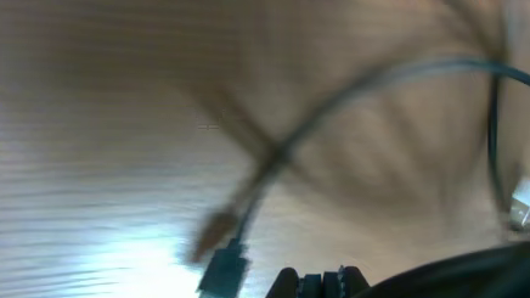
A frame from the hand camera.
* **required lateral move for the small plug:** left
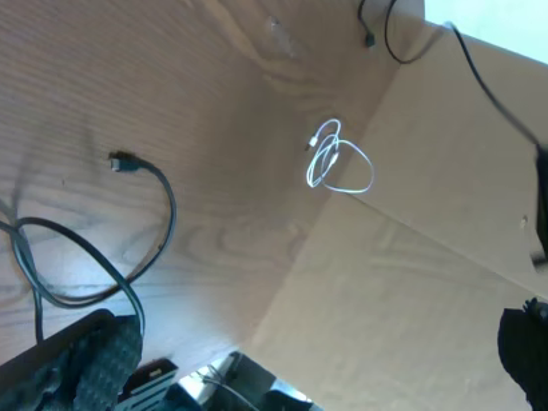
* **required lateral move for the small plug at pixel (122,159):** left
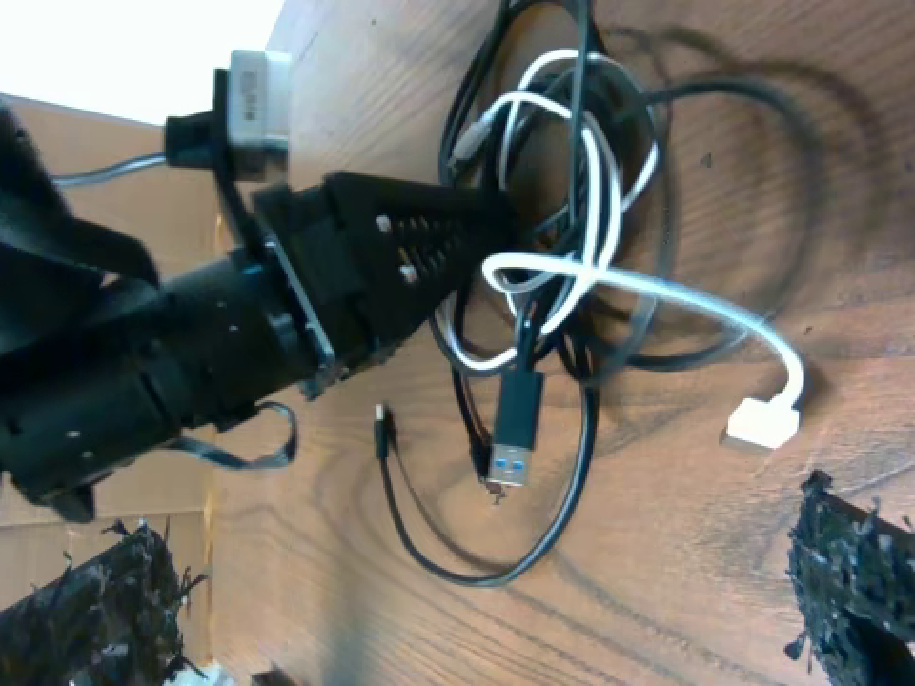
* **required lateral move for the small plug at pixel (765,422):** right
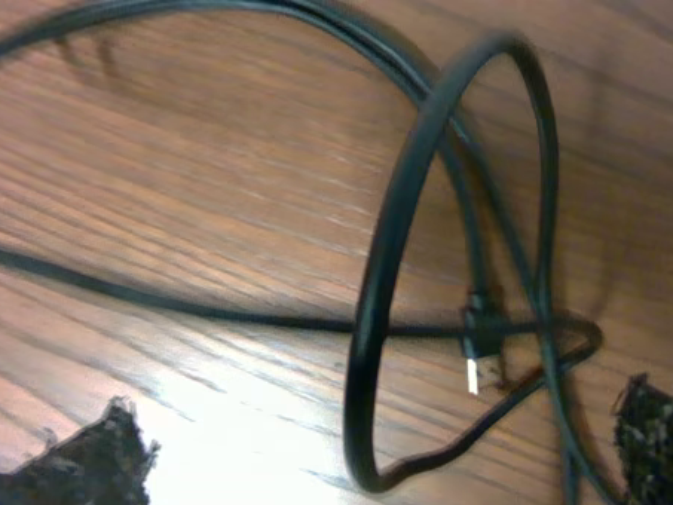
* **required lateral move for the small plug at pixel (483,339):** right
